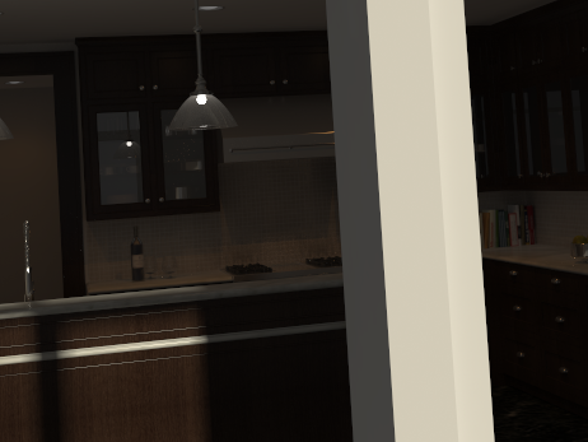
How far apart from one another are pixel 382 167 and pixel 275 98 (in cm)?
696

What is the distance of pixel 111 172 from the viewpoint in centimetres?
781

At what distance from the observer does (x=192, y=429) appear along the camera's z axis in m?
4.94

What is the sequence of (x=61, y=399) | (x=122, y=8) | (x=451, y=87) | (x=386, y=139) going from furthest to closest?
(x=122, y=8) → (x=61, y=399) → (x=451, y=87) → (x=386, y=139)

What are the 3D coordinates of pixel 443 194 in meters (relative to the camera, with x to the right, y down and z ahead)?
(0.15, -0.03, 1.16)

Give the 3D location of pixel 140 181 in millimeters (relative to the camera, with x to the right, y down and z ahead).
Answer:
(-1050, -278, 7847)

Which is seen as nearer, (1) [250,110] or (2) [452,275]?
(2) [452,275]

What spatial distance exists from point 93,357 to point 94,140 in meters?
3.18

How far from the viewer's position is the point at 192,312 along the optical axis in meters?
4.92

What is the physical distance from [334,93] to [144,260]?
681 cm

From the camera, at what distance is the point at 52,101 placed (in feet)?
37.6

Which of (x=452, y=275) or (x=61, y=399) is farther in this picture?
(x=61, y=399)

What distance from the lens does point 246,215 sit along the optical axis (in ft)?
27.2

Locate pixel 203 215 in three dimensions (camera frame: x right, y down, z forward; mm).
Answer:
(-652, -43, 8232)

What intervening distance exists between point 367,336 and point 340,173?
0.18 m

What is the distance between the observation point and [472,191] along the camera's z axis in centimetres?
117

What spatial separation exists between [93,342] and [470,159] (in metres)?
3.85

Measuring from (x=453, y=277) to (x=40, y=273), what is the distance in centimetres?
1067

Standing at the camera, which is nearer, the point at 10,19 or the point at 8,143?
the point at 10,19

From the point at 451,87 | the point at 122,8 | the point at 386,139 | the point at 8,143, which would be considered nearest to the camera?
the point at 386,139

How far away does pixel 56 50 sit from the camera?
7996 millimetres

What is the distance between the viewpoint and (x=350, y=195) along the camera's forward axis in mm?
1178

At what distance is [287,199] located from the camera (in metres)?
8.36
